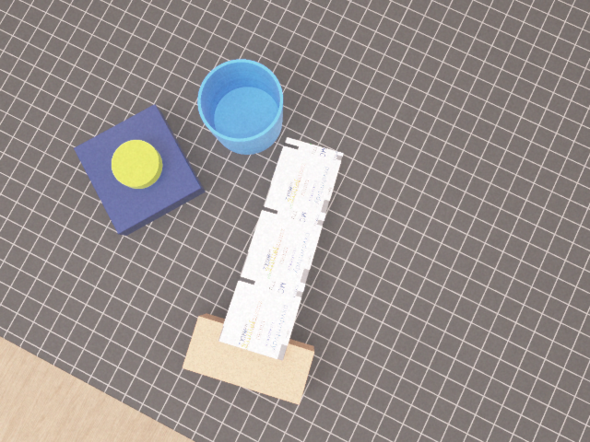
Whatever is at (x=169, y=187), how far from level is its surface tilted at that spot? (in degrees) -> ~0 degrees
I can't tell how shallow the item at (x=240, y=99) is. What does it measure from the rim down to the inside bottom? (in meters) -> ~0.05 m
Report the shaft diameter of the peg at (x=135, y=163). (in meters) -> ~0.05 m
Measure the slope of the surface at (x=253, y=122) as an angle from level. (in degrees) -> ~0 degrees
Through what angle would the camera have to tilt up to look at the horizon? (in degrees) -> ~83 degrees
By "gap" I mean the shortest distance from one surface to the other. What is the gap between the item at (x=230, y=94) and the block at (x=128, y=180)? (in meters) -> ~0.04 m
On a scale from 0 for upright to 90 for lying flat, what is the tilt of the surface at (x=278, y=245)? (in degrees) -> ~80 degrees
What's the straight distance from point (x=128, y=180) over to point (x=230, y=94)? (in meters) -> ~0.14 m
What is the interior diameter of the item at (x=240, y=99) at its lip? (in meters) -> ~0.07 m
